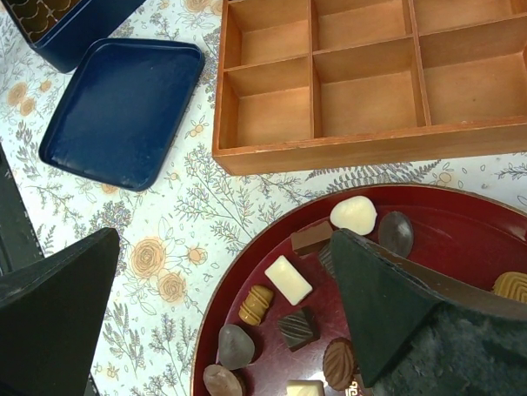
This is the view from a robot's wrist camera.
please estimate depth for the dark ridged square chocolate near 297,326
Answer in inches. 11.3 inches
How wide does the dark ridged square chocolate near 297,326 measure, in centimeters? 2.7 centimeters
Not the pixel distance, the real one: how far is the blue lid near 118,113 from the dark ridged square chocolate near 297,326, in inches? 12.6 inches
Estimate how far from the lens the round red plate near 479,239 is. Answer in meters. 0.272 meters
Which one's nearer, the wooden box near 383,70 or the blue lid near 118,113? the wooden box
